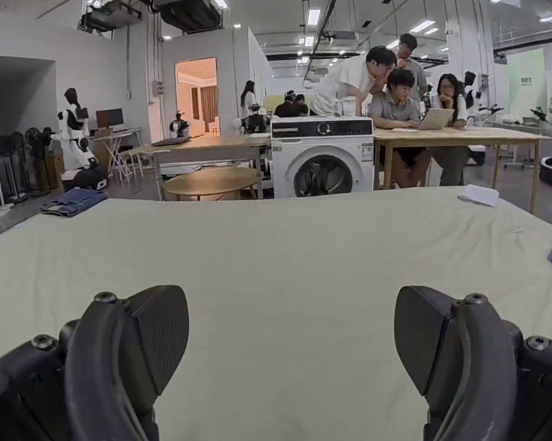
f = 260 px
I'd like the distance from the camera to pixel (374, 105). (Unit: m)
Pixel (374, 105) sits about 1.96 m away.
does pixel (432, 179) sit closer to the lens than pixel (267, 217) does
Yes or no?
No
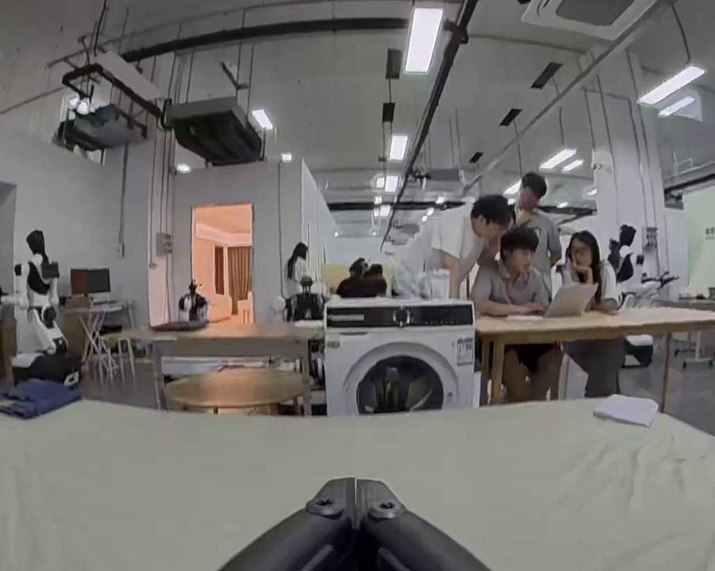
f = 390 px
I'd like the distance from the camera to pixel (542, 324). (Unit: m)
Pixel (542, 324) sits about 1.59 m away.
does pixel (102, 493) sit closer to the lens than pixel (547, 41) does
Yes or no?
Yes
